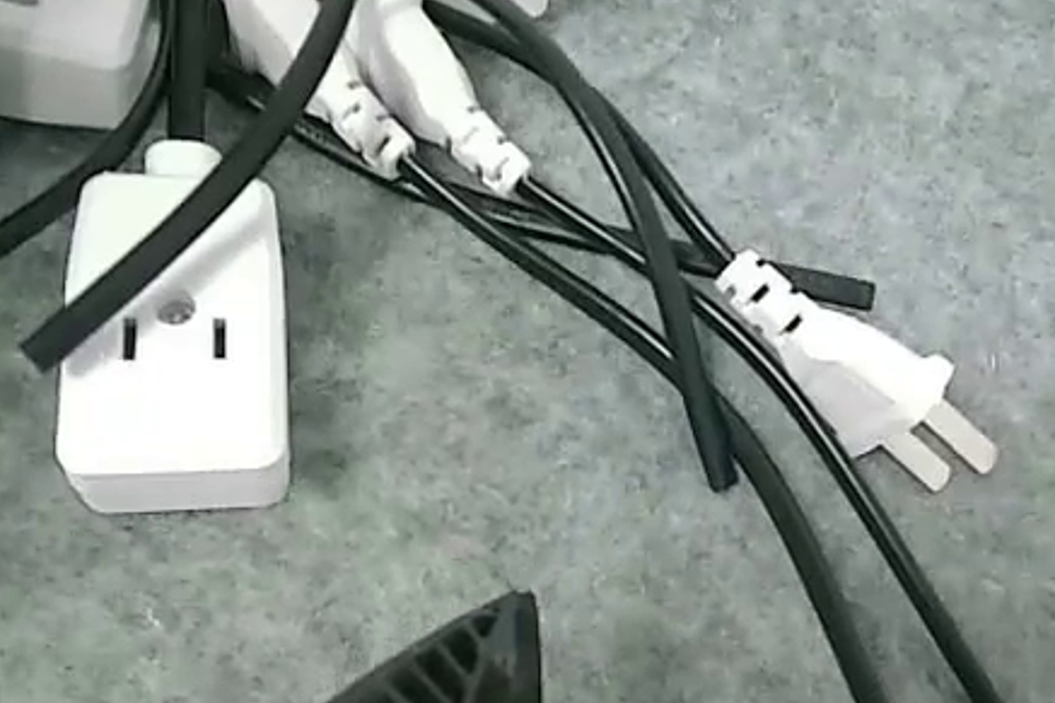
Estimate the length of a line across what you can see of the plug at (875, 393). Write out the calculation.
Real span ≈ 5.1 cm
Edges: (744, 320), (995, 461)
Span in pixels = √((995 - 744)² + (461 - 320)²) = 288 px
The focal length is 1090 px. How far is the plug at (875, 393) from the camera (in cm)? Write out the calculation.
Depth = focal length × real span / span in pixels = 1090 × 5.1 / 288 = 19.3 cm
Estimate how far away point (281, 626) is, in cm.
16.3
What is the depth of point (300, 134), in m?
0.194
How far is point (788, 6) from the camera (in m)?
0.228
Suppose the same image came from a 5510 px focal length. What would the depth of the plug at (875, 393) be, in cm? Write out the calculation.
Depth = focal length × real span / span in pixels = 5510 × 5.1 / 288 = 97.6 cm
